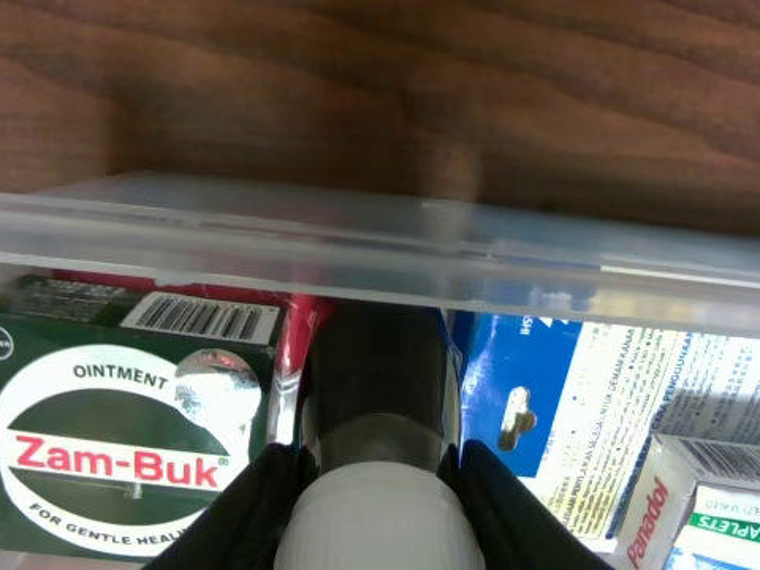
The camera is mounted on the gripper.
What's the distance to the white cap @ (379, 515) from the camera position? Roughly is fine.

0.07 m from the camera.

